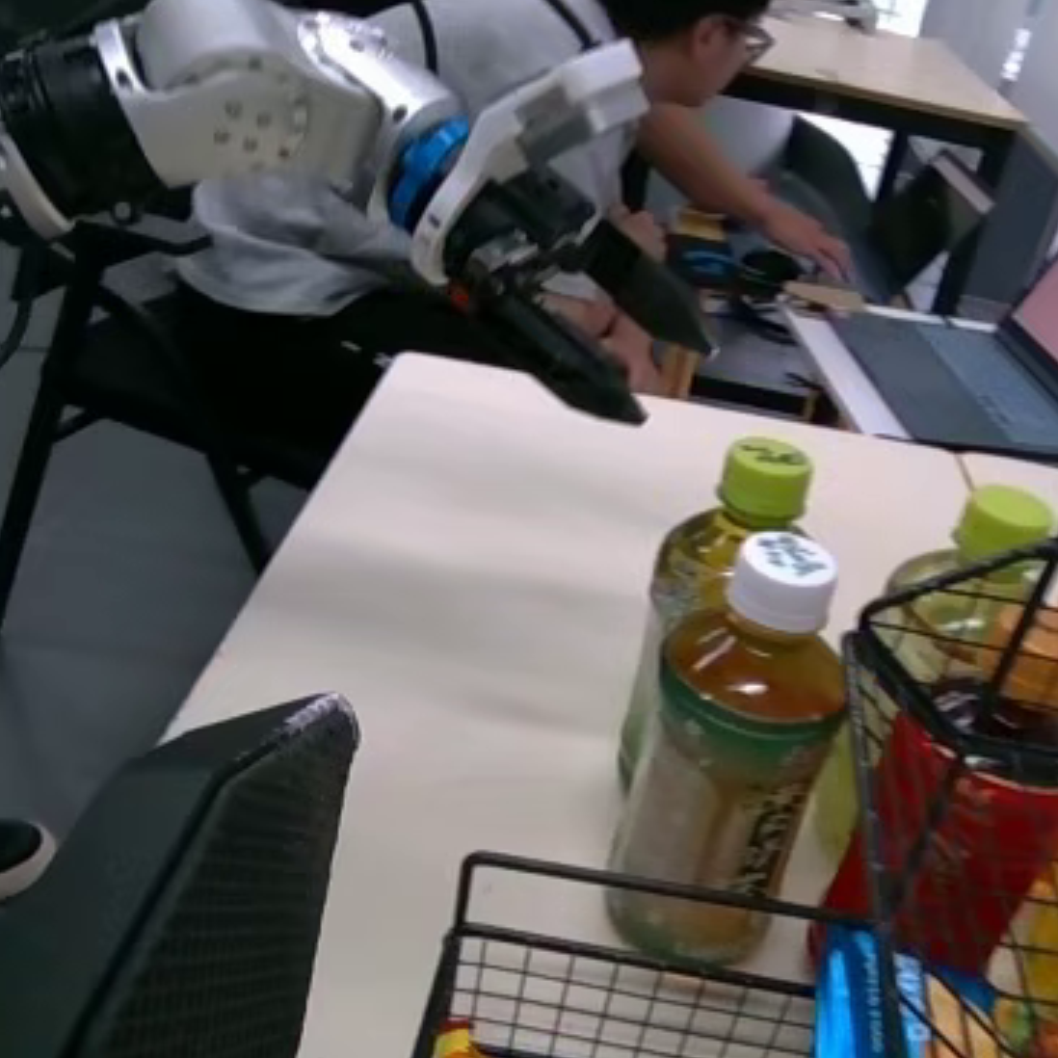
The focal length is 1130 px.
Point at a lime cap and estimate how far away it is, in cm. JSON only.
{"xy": [764, 481], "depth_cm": 36.3}
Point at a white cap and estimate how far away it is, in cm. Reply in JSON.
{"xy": [784, 576], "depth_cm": 30.9}
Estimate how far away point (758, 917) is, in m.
0.375
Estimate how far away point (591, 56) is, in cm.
38.4
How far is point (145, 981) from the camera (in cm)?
6.1
